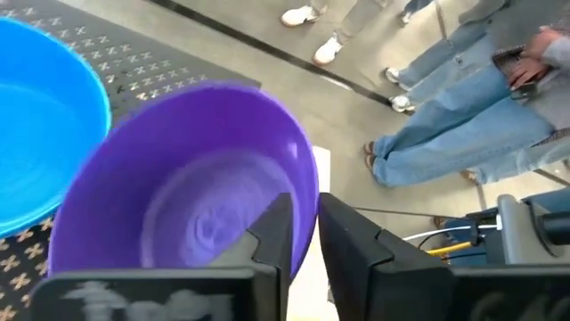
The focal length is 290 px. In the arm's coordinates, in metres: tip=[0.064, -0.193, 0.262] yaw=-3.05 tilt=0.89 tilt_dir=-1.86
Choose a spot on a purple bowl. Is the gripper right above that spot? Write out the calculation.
Purple bowl: at (179, 178)
Spot straight below the gripper: (225, 252)
Error right in the image: about -0.045 m
Error up in the image: about 0.024 m
Image right, in the arm's axes = (cos(yaw), sin(yaw)) = (cos(-3.05), sin(-3.05)) = (-0.996, -0.091)
Image up, in the arm's axes = (-sin(yaw), cos(yaw)) = (0.091, -0.996)
Move = error right * image right + error up * image up = -0.045 * (-0.996, -0.091) + 0.024 * (0.091, -0.996) = (0.047, -0.020) m
Goal = tip + move = (0.064, -0.193) + (0.047, -0.020) = (0.111, -0.213) m
Length of the move = sqrt(0.047^2 + (-0.020)^2) = 0.051 m
Lined up (within 0.02 m)? 0.051 >= 0.02, so no
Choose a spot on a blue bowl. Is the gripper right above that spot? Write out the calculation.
Blue bowl: at (40, 116)
Spot straight below the gripper: (225, 252)
Error right in the image: about -0.130 m
Error up in the image: about 0.071 m
Image right, in the arm's axes = (cos(yaw), sin(yaw)) = (cos(-3.05), sin(-3.05)) = (-0.996, -0.091)
Image up, in the arm's axes = (-sin(yaw), cos(yaw)) = (0.091, -0.996)
Move = error right * image right + error up * image up = -0.130 * (-0.996, -0.091) + 0.071 * (0.091, -0.996) = (0.136, -0.059) m
Goal = tip + move = (0.064, -0.193) + (0.136, -0.059) = (0.200, -0.252) m
Length of the move = sqrt(0.136^2 + (-0.059)^2) = 0.148 m
Lined up (within 0.02 m)? 0.148 >= 0.02, so no
